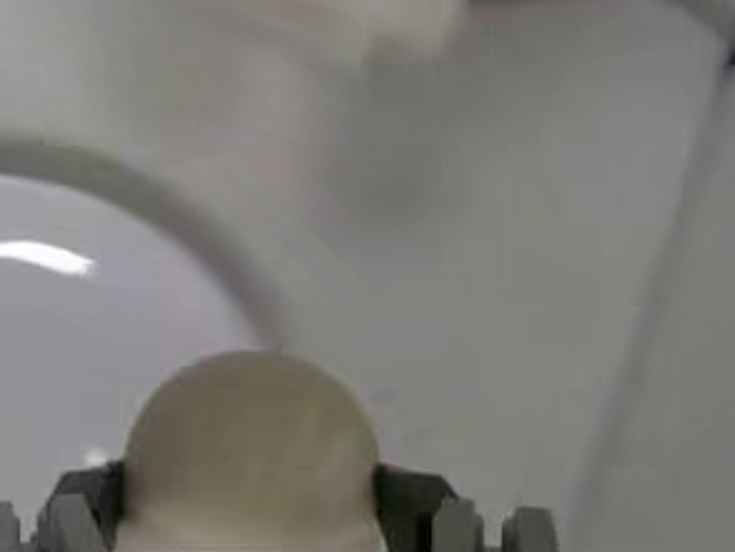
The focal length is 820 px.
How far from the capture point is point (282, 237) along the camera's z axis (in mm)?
447

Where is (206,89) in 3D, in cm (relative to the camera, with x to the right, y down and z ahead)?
(-8.5, -9.8, 42.5)

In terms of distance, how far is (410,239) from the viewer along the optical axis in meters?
0.481

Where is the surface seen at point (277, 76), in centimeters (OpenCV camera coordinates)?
(-5.0, -10.7, 44.2)

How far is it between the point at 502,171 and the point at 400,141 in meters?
0.068

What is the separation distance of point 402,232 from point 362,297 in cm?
4.4

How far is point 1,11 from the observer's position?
378mm

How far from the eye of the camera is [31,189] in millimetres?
365

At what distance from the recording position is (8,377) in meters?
0.382

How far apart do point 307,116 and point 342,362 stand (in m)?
0.137

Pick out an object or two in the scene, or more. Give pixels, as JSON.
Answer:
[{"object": "cream-white baozi", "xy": [247, 445]}]

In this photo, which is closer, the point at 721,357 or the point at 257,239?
the point at 257,239

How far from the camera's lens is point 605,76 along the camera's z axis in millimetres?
533

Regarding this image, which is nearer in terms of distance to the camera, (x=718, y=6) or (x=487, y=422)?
(x=487, y=422)

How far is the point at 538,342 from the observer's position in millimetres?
522

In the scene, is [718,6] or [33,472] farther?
[718,6]

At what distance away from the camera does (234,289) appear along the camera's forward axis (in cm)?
43.7

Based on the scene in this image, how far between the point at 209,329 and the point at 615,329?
265mm
